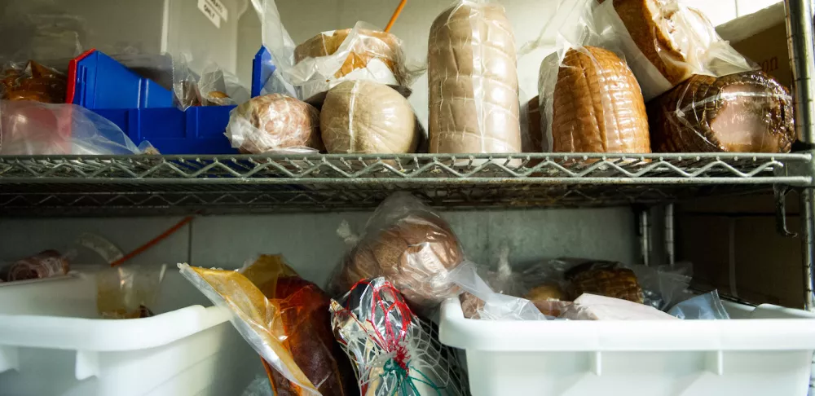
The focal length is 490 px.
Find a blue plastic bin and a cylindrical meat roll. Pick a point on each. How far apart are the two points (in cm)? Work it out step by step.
Blue plastic bin: at (146, 108), depth ≈ 75.8 cm
Cylindrical meat roll: at (592, 104), depth ≈ 63.2 cm
Offset in the image plane ≈ 63.7 cm
Depth offset = 75.8 - 63.2 = 12.6 cm
Distance = sqrt(offset in the image plane^2 + depth offset^2) = sqrt(63.7^2 + 12.6^2) = 64.9 cm
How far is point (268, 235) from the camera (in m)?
0.99
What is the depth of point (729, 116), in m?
0.62
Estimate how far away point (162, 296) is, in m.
0.91
